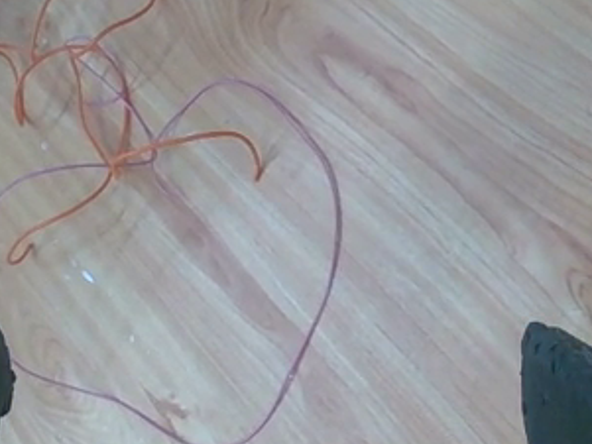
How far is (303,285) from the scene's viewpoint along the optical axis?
32.6 cm

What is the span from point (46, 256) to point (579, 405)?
1.077 ft

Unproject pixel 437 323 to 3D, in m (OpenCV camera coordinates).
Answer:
(0.050, 0.036, 0.297)

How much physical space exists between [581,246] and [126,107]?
20.9cm

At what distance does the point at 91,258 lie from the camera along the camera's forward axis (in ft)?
1.27

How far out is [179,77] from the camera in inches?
14.43

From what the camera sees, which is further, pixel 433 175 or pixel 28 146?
pixel 28 146

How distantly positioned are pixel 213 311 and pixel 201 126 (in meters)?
0.08

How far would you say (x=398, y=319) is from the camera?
30.5 cm

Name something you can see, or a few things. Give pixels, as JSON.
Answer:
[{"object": "thin orange cable", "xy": [83, 73]}, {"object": "thin red cable", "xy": [337, 240]}]

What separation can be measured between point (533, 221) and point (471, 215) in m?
0.02

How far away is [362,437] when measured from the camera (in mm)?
309

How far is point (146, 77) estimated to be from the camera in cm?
37.7

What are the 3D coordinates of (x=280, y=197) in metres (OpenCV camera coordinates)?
(-0.006, -0.009, 0.335)

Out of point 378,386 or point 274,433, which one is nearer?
point 378,386

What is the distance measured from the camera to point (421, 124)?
30.6cm

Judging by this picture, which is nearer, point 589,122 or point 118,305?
point 589,122

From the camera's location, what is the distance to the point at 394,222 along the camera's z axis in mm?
309
